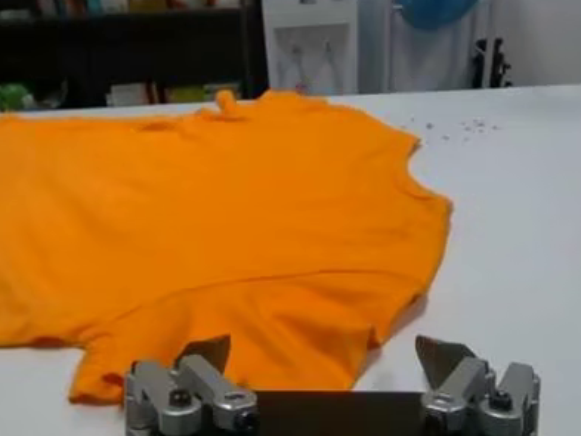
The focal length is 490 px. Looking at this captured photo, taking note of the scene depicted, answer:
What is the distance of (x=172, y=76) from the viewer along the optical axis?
2003 millimetres

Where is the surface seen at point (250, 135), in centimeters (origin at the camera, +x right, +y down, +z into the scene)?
(-4.4, -9.2, 54.5)

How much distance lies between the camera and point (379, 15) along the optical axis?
1842mm

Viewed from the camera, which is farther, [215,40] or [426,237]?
[215,40]

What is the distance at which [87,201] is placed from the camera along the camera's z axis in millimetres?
422

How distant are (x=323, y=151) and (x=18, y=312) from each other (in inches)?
12.00

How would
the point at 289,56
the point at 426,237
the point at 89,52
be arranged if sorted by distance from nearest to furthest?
the point at 426,237, the point at 289,56, the point at 89,52

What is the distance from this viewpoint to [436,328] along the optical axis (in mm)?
252

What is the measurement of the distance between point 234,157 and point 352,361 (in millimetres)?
305

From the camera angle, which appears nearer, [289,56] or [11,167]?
[11,167]

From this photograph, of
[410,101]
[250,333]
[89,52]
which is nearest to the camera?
[250,333]

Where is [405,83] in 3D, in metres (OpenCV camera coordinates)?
(0.468, -0.544, 1.965)

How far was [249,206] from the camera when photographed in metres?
0.392

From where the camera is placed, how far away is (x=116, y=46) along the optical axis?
1.971m

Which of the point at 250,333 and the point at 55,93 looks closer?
the point at 250,333

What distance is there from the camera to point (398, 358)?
235mm

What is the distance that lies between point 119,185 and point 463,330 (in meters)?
0.330

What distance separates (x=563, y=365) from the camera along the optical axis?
222 mm

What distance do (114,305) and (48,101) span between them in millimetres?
1954

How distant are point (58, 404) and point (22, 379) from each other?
0.103 feet

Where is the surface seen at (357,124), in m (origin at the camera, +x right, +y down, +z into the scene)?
(0.075, -0.104, 0.543)

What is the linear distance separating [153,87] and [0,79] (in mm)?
680

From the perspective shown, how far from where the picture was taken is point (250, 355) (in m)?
0.239
